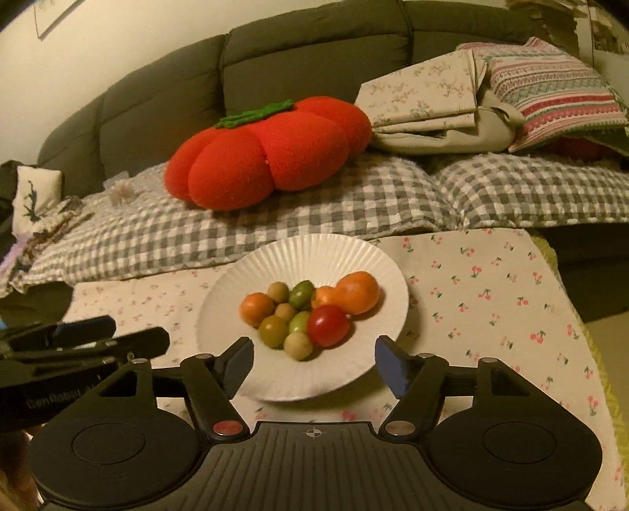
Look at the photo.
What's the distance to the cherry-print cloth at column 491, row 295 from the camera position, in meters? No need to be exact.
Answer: about 0.27 m
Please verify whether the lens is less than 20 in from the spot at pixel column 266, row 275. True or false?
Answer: true
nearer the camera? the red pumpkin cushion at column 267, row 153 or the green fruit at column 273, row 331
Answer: the green fruit
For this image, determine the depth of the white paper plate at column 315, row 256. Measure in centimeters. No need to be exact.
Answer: about 34 cm
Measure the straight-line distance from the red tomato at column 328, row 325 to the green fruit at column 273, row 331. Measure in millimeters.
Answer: about 54 mm
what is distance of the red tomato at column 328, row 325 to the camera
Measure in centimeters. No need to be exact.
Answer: about 25 cm
